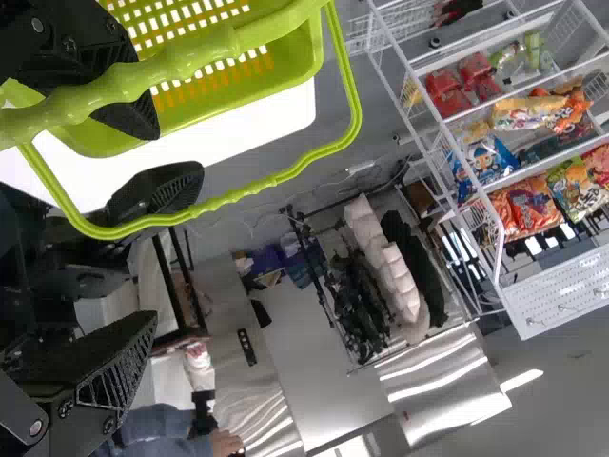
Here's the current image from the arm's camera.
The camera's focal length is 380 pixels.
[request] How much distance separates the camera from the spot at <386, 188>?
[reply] 3.92 meters
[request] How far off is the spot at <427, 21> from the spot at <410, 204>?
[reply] 2.32 meters
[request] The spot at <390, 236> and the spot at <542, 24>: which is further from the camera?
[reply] The spot at <390, 236>
